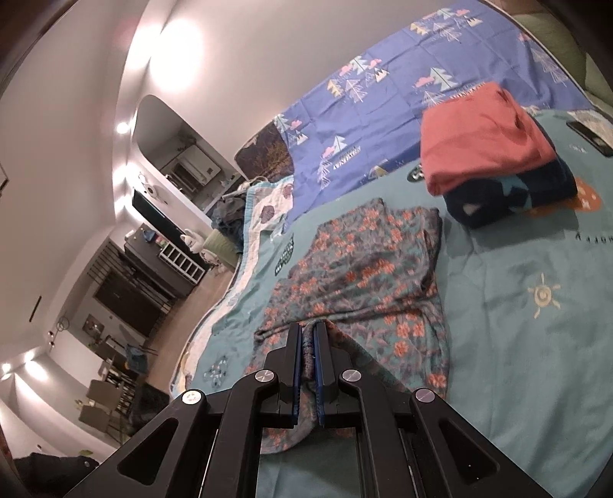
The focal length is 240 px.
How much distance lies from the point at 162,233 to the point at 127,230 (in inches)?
32.81

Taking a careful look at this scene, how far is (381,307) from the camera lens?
28.6 cm

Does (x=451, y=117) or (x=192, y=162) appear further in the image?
(x=192, y=162)

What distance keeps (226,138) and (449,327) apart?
1974 millimetres

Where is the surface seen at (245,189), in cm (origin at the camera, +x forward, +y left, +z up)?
(136.0, 38.4, 48.8)

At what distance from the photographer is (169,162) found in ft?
9.496

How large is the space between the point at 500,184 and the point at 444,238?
119 millimetres

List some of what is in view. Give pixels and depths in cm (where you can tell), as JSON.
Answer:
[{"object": "teal blanket", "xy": [536, 364]}, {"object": "floral garment", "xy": [356, 268], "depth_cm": 35.9}]

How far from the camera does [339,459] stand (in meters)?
0.185

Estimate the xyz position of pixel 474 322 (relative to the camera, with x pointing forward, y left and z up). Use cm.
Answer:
(19.2, -16.7, -5.4)

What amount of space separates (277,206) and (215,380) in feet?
2.959

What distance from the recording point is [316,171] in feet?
3.559

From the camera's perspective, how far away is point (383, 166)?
2.265 ft

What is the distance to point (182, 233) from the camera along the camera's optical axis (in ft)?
10.559

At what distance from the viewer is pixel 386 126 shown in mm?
749

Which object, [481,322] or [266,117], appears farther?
[266,117]

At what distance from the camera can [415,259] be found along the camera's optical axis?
0.951 feet

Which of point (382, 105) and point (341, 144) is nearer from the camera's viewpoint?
point (382, 105)
